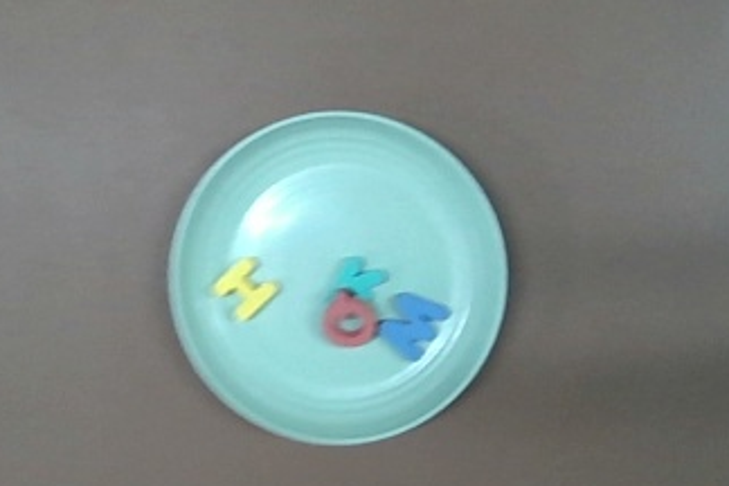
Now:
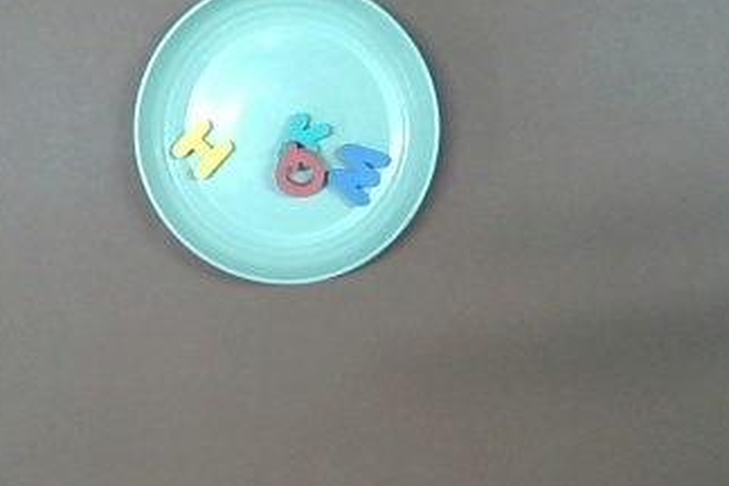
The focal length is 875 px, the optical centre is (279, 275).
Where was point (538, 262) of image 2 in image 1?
[608, 434]
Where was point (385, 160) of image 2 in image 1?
[445, 313]
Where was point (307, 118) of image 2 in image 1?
[361, 262]
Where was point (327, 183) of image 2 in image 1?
[378, 334]
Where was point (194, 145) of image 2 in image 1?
[236, 283]
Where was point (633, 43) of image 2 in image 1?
[727, 203]
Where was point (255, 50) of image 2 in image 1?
[308, 186]
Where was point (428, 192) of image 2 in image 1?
[489, 350]
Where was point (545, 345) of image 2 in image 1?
out of view
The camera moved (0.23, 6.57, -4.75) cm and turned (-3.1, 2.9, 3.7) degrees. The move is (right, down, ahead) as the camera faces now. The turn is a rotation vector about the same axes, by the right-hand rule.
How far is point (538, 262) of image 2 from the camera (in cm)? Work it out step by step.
Match in image 1: (608, 434)
Lens distortion: small
With the camera's turn undone = (608, 434) rotated by (3.1, -2.9, -3.7) degrees = (564, 364)
Parallax in y = 364 - 262 = 102 px
Pixels from centre = 364 - 275 = 89 px
Depth = (focal length * move down - pixels from centre * move ahead) / parallax = (875 * 6.57 - 89 * (-4.75)) / 102 = (5748.75 - (-422.75)) / 102 = 6171.5 / 102 = 60.5 cm
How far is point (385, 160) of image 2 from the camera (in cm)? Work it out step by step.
Match in image 1: (445, 313)
Lens distortion: small
With the camera's turn undone = (445, 313) rotated by (3.1, -2.9, -3.7) degrees = (400, 256)
Parallax in y = 256 - 160 = 96 px
Pixels from centre = 256 - 275 = -19 px
Depth = (focal length * move down - pixels from centre * move ahead) / parallax = (875 * 6.57 - (-19) * (-4.75)) / 96 = (5748.75 - 90.25) / 96 = 5658.5 / 96 = 58.9 cm
